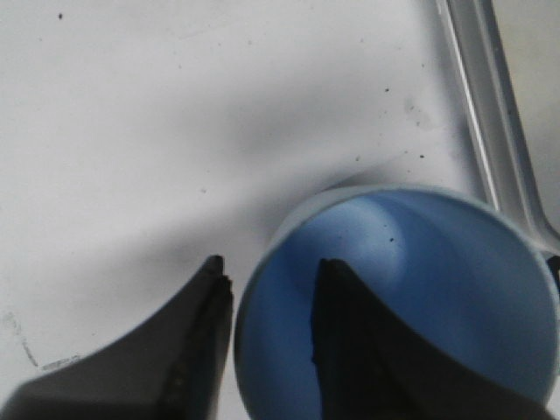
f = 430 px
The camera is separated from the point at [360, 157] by 18 cm.
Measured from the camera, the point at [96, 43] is 17 cm away.
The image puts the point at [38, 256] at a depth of 18 cm.
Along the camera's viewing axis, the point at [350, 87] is 17 cm out.
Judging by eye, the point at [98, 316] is 18 cm from the camera.
